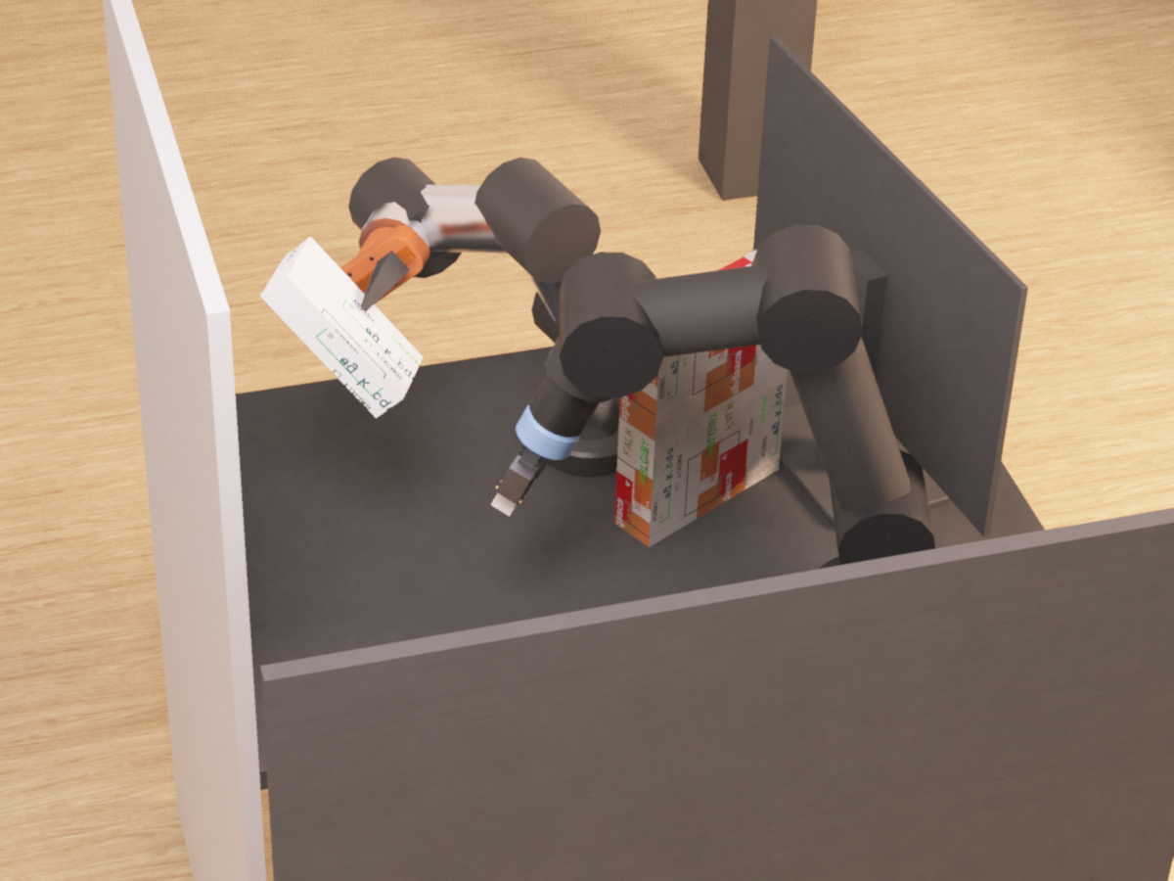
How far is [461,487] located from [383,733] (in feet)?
2.229

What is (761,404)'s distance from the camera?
3104 mm

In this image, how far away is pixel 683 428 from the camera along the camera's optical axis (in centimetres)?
301.7

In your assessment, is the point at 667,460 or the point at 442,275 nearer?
the point at 667,460

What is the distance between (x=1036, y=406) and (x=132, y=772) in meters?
1.564

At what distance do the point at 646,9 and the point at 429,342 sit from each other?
114.0 centimetres

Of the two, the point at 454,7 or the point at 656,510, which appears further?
the point at 454,7

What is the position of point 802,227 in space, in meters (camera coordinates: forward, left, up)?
(2.754, -0.213, 0.210)

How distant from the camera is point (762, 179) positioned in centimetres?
324.5

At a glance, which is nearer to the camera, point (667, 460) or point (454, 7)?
point (667, 460)

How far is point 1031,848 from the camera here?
287.7cm

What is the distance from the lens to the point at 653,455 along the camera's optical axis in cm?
300.4

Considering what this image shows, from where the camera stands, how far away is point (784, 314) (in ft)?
8.823

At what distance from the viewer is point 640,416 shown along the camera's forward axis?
117.74 inches

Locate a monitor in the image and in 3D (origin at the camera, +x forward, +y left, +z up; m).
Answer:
(906,293), at (2.992, -0.343, 0.158)

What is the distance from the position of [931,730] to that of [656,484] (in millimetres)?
471

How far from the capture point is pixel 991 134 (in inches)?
198.04

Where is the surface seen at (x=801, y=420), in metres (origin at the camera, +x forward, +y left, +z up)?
(3.254, -0.251, 0.023)
